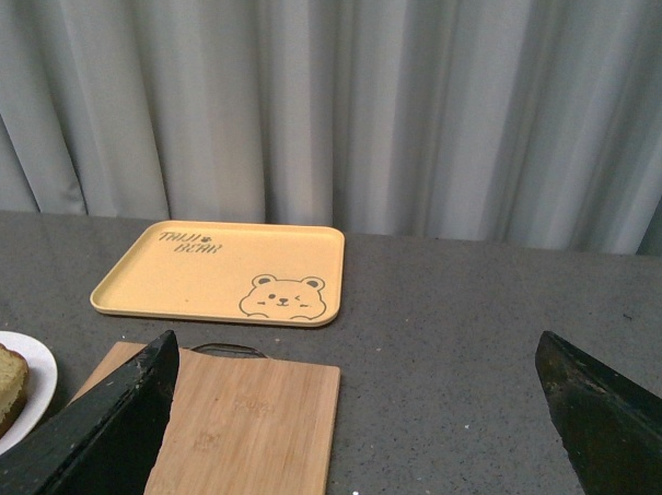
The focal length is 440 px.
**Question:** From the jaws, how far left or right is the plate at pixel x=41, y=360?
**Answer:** Left 27.9 cm

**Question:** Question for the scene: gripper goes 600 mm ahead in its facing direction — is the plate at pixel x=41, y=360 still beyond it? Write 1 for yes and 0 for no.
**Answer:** 0

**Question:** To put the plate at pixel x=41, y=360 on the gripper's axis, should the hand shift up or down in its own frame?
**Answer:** Down

